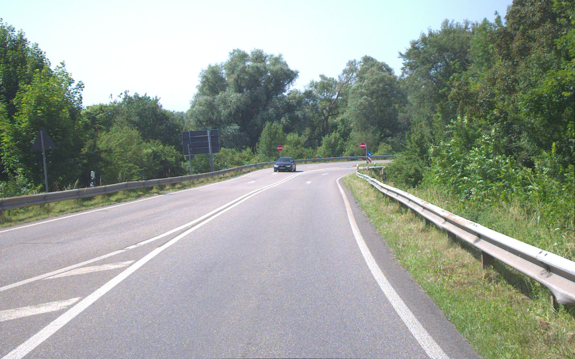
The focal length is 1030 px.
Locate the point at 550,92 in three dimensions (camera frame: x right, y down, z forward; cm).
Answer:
(862, -271, 3341)

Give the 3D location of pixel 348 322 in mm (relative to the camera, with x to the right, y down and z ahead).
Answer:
(615, 1428, 10077)

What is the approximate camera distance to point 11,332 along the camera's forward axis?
9.28 metres

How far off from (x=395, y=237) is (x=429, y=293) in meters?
7.50

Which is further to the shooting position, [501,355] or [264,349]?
[264,349]

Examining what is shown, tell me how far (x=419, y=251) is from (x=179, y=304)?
20.0ft

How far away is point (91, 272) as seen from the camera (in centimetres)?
1439

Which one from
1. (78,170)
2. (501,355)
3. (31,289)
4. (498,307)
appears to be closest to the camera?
(501,355)

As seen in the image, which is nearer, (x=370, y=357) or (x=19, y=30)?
(x=370, y=357)

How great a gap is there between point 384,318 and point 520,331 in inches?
60.0

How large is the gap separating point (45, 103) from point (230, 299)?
37624mm

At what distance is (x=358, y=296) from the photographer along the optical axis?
1184 centimetres

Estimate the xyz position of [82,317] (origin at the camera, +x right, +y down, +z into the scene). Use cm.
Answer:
(-200, 139, 1012)

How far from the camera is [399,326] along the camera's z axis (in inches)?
384

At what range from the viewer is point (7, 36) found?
55.2 metres

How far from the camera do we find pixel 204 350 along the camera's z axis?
840cm

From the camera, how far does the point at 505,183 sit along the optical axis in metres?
33.6

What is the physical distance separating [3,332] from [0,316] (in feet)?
3.35

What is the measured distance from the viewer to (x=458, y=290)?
39.9ft

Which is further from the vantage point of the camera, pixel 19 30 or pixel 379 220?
pixel 19 30

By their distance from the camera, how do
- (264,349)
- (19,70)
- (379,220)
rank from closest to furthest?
(264,349)
(379,220)
(19,70)

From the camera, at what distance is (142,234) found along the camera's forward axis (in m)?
21.6

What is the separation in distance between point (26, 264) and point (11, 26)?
1673 inches
